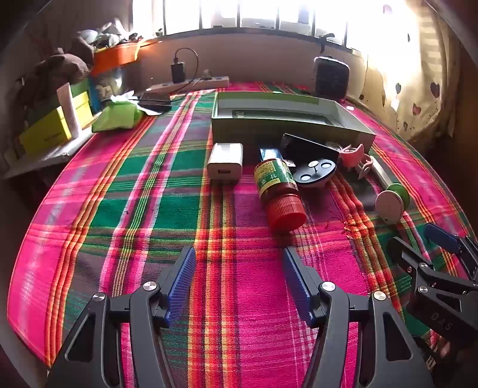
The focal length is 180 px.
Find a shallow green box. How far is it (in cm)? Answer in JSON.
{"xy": [287, 125], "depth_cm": 20.4}
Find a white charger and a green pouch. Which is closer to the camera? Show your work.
White charger: pixel (226, 161), depth ≈ 16.6 cm
Green pouch: pixel (118, 115), depth ≈ 25.1 cm
Compare the depths: 16.6 < 25.1
Closer: white charger
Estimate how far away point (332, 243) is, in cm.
13.0
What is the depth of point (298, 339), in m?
0.085
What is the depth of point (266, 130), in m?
0.209
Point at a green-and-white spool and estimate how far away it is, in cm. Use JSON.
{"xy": [391, 201], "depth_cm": 13.1}
